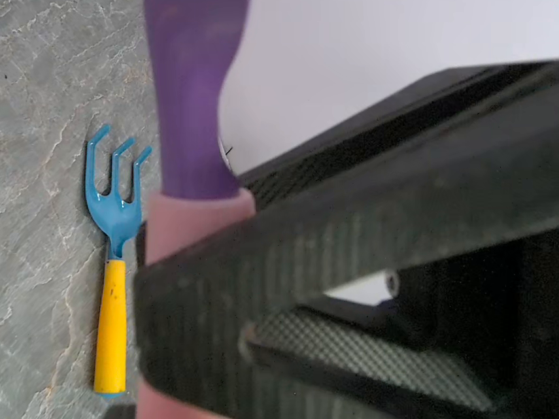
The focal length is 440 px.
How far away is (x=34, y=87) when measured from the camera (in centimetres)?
31.2

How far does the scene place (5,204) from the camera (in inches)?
11.02

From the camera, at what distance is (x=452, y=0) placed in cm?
50.0

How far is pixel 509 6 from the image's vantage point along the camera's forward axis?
0.496 m

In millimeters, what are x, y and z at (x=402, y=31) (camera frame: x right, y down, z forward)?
(129, -186, 519)

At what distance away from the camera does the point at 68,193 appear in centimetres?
33.5

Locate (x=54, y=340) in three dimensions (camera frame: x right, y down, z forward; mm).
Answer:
(-170, 93, 311)

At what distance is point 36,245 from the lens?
0.991 feet

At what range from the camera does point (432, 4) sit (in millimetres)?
503

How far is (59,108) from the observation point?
1.093ft

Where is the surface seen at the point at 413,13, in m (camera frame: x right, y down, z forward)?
(0.138, -0.201, 0.509)

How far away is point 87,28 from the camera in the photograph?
37.3 cm
